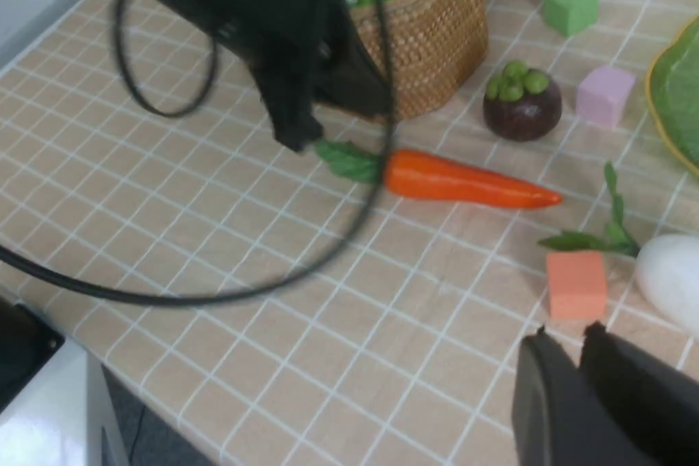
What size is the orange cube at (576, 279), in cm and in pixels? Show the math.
Physical size ~ 4.8 cm
Endpoints: (575, 252), (578, 319)
Apparent size = sqrt((578 - 575)**2 + (319 - 252)**2) = 67 px
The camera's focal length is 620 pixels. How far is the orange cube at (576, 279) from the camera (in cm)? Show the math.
Depth = focal length * physical size / apparent size = 620 * 4.8 / 67 = 44.4 cm
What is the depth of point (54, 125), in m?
0.77
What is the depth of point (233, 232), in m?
0.58
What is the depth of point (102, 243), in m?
0.62
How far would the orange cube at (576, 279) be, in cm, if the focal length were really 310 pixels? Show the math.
Depth = focal length * physical size / apparent size = 310 * 4.8 / 67 = 22.2 cm
